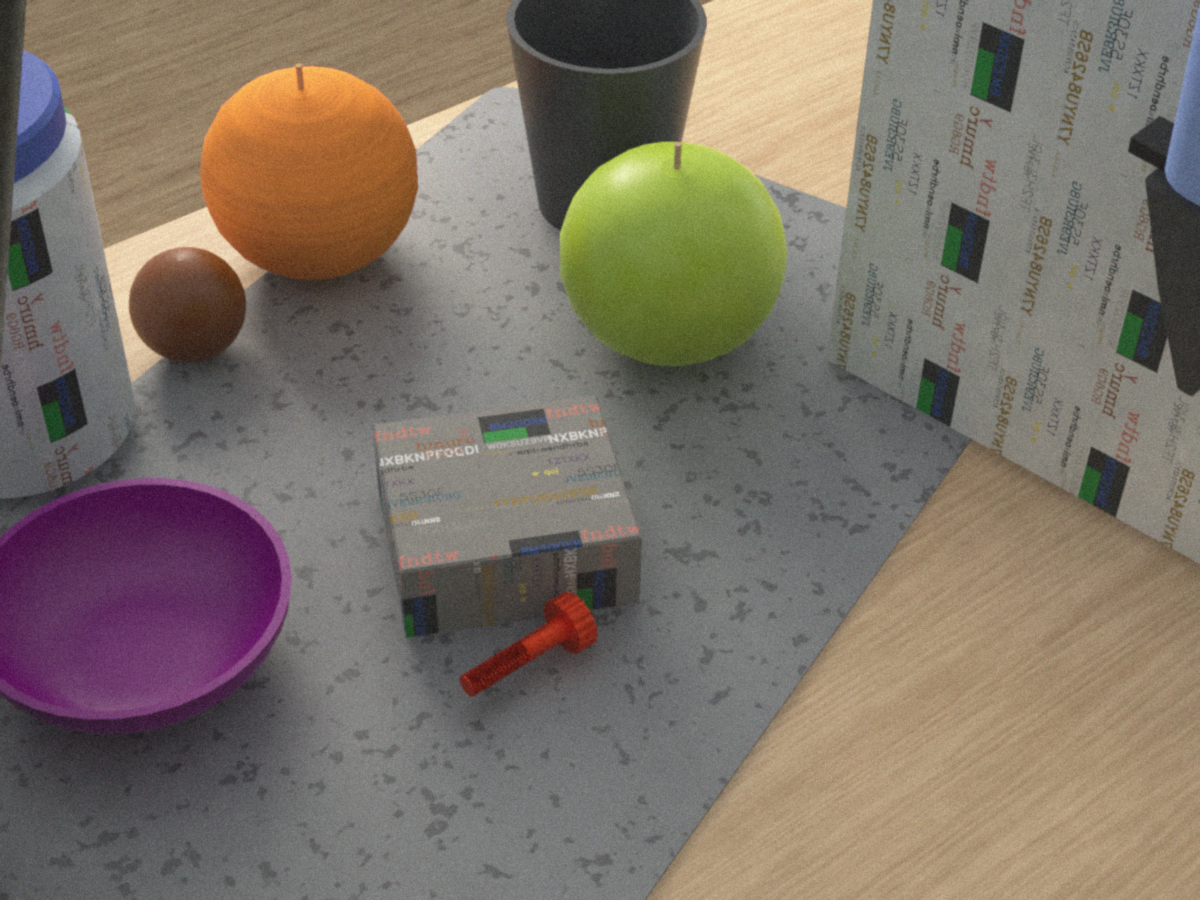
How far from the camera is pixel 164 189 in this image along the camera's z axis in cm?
218.7

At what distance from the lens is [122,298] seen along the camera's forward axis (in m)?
0.750

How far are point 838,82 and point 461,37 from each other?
5.339 ft

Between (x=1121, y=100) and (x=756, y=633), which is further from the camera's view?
(x=756, y=633)

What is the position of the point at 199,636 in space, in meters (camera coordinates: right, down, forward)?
(-0.129, 0.060, 0.618)

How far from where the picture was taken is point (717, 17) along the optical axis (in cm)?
90.8

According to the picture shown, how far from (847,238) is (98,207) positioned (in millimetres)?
1626

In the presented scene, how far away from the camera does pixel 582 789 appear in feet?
1.906

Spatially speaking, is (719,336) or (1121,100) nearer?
(1121,100)

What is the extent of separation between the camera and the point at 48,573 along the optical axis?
24.61 inches

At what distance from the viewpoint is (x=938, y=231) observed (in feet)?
2.143

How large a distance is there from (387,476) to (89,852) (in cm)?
15.2

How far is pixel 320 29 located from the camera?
244.0 centimetres

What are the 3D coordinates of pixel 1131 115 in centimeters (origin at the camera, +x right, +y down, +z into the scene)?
(16.0, -10.0, 57.6)

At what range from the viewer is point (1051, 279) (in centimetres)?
63.1

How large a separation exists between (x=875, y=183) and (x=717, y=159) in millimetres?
62
